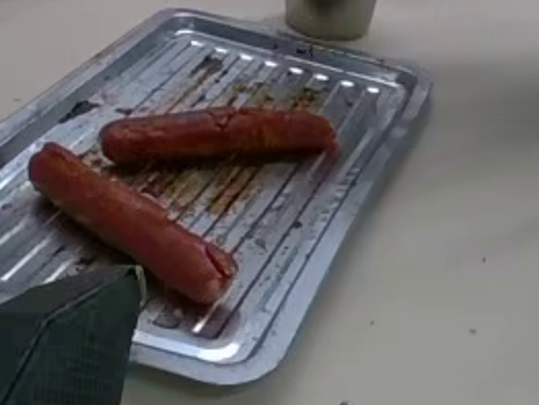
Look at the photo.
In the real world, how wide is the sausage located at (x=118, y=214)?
I'd put it at 0.7 inches.
